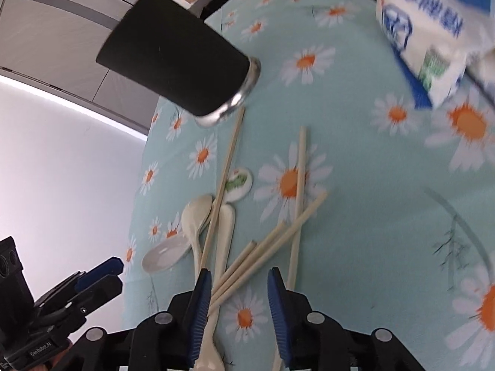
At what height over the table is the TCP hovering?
The drop is 32 millimetres.
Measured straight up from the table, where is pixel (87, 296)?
It's 95 millimetres up.
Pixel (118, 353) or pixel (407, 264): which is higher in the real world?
It's pixel (118, 353).
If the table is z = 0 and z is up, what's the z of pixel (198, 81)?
Its height is 52 millimetres.
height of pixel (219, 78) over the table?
Its height is 35 millimetres.
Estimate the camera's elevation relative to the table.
It's 131 millimetres up.
